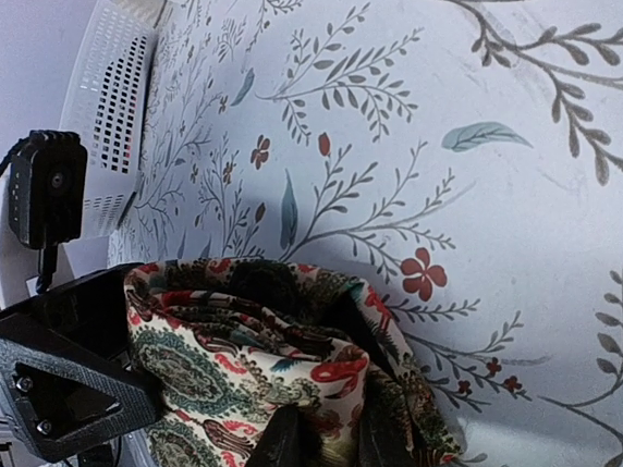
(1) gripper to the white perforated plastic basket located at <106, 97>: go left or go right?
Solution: It's left for the white perforated plastic basket located at <106, 97>.
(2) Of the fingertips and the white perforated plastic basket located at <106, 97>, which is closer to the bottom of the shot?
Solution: The fingertips are closer to the bottom edge than the white perforated plastic basket located at <106, 97>.
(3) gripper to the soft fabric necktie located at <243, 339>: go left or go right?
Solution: It's left for the soft fabric necktie located at <243, 339>.
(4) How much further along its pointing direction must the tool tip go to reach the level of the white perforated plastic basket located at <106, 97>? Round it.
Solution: Roughly 34 cm ahead of the tips.
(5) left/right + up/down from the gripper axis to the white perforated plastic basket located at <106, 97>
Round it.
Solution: In the gripper's own frame, pointing the fingers straight at the white perforated plastic basket located at <106, 97> calls for a shift of 26 cm to the left and 7 cm up.
